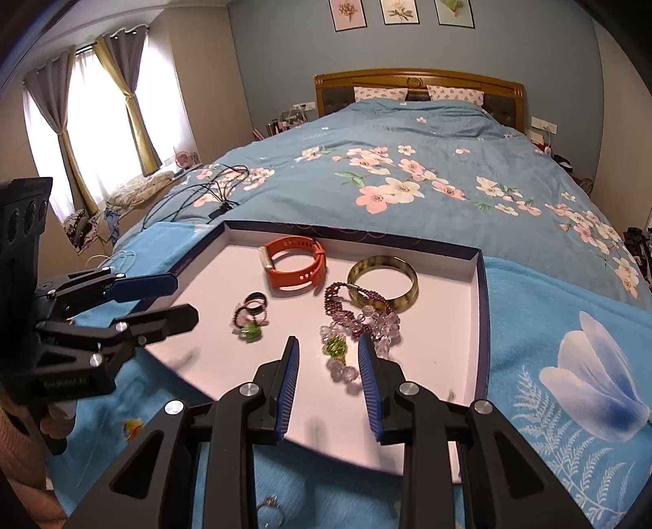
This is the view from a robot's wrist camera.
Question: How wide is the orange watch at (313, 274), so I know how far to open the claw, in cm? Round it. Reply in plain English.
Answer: The orange watch at (313, 274) measures 6 cm across.

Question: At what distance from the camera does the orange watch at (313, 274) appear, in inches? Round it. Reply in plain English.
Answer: The z-distance from the camera to the orange watch at (313, 274) is 9 in.

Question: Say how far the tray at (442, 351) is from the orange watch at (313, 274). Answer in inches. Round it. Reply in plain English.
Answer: Taking depth into account, the tray at (442, 351) and the orange watch at (313, 274) are 5 in apart.

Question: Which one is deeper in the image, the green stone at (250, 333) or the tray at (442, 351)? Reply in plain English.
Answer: Of the tray at (442, 351) and the green stone at (250, 333), the camera is farther from the green stone.

